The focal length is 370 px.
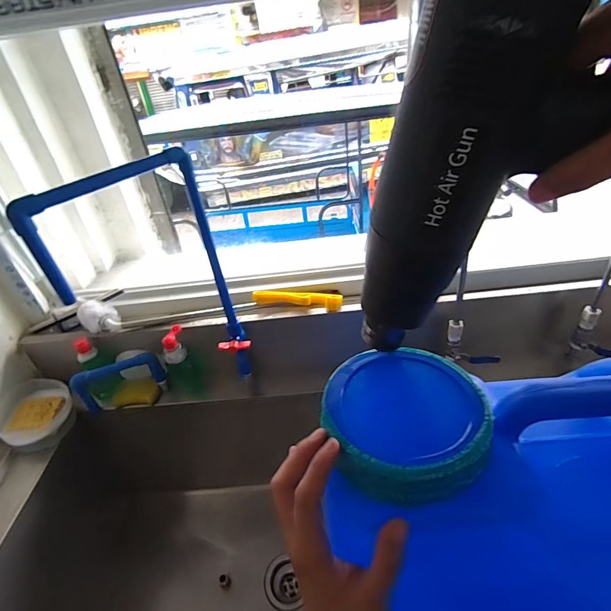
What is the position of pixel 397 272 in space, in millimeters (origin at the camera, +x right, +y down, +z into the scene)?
(62, -23, 255)

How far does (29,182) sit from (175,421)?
788 millimetres

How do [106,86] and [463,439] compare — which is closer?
[463,439]

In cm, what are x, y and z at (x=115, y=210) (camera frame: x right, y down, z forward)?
(-56.9, -28.5, 109.8)

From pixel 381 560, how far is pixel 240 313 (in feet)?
2.12

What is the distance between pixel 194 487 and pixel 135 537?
0.24 m

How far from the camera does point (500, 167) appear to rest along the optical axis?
8.05 inches

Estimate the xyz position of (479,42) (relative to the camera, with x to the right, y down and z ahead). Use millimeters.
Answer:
(77, -117, 164)

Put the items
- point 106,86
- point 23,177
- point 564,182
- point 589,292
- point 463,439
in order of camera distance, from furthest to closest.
1. point 106,86
2. point 23,177
3. point 589,292
4. point 463,439
5. point 564,182

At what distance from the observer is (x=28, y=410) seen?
2.492 feet

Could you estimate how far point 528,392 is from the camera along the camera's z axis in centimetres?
28.9

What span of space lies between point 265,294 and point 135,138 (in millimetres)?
643

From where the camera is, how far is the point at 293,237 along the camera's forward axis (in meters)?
0.85

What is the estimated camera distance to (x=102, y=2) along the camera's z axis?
542 mm

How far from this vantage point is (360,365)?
317 mm

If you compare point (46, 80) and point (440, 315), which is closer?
point (440, 315)

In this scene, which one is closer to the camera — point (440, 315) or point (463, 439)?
point (463, 439)

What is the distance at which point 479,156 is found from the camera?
0.19m

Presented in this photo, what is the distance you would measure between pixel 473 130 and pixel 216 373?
2.705 ft

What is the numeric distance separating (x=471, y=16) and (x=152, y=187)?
1174 millimetres

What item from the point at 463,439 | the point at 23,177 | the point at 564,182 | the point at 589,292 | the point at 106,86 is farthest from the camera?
the point at 106,86

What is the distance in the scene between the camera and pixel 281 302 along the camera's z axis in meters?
0.84

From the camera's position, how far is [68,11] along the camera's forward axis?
547 mm
